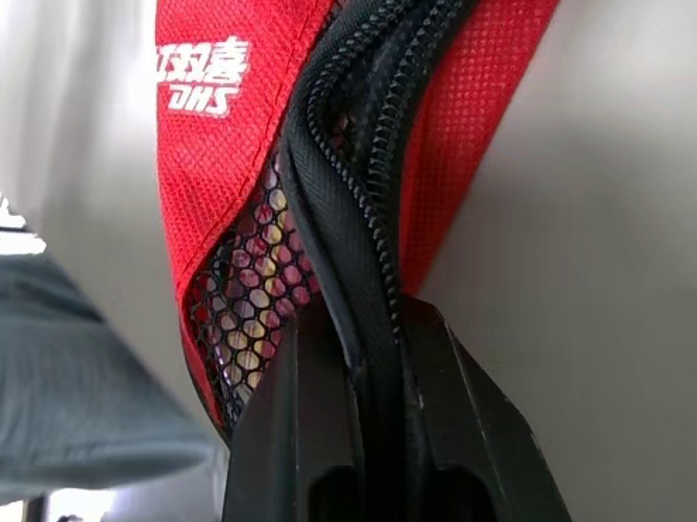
(1) For this image, determine the depth of point x=336, y=394.
[A] 46 mm [B] 66 mm
Solution: [B] 66 mm
(2) Given point x=549, y=483 and point x=260, y=288, return the one farther from the camera.
[A] point x=549, y=483 [B] point x=260, y=288
Solution: [B] point x=260, y=288
(3) In this picture, how far from the camera is point x=589, y=179?
[A] 89 mm [B] 59 mm
Solution: [A] 89 mm
(4) Ranking point x=455, y=340 and point x=505, y=162 by distance from the camera, which comes out farther?
[A] point x=455, y=340 [B] point x=505, y=162
Solution: [B] point x=505, y=162
(5) What is the depth value of point x=545, y=219?
[A] 94 mm [B] 248 mm [C] 403 mm [D] 153 mm
Solution: [A] 94 mm
